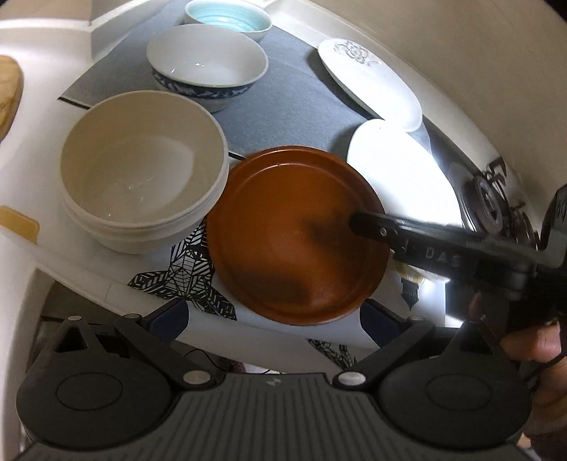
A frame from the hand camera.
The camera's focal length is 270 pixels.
relative depth point (247, 11) wrt point (127, 424)	25cm
relative depth point (241, 346) wrt point (68, 179)	5cm
relative depth point (416, 205) wrt point (265, 139)	5cm
measured depth of point (318, 144)	29cm
